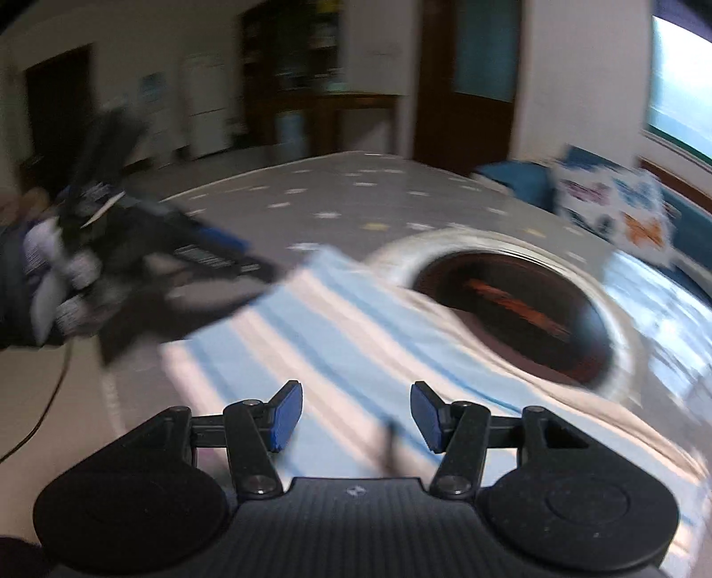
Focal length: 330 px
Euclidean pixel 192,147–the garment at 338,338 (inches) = 171.2
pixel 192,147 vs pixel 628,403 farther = pixel 192,147
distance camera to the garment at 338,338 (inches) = 10.1
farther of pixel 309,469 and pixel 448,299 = pixel 448,299
